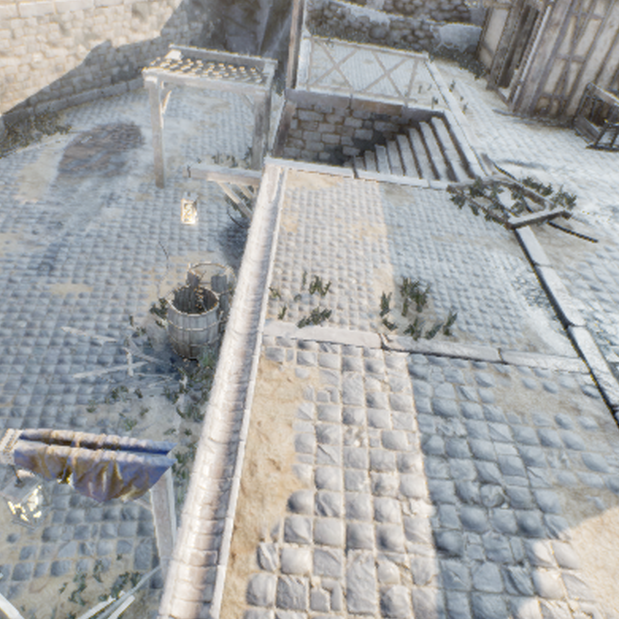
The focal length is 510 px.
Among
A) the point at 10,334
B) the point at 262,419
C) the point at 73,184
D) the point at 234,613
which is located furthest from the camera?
the point at 73,184

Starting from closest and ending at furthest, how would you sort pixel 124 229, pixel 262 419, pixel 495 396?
pixel 262 419
pixel 495 396
pixel 124 229

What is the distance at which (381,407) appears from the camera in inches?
201

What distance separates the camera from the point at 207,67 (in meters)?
14.5

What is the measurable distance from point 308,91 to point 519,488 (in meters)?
11.3

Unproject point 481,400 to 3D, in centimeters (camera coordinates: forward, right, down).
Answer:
(537, 184, 99)

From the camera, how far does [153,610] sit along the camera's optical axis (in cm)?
623

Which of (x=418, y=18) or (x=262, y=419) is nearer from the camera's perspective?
(x=262, y=419)

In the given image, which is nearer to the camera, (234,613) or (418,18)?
(234,613)

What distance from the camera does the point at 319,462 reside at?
448 cm

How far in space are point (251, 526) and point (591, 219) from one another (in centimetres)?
847

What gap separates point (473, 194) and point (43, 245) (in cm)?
975

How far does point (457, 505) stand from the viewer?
432cm

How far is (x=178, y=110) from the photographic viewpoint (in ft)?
67.3

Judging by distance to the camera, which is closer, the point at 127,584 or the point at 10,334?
the point at 127,584

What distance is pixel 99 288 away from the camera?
1123cm

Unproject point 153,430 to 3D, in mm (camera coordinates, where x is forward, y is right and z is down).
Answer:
(8419, -2643, 2081)

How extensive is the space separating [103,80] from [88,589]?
19420 millimetres

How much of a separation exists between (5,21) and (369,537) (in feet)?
62.1

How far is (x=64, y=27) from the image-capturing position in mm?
18092

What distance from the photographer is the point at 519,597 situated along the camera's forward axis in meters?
3.74

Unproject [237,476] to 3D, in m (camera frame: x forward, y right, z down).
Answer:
(4.17, -0.61, 1.42)

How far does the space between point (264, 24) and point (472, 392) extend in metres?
23.7
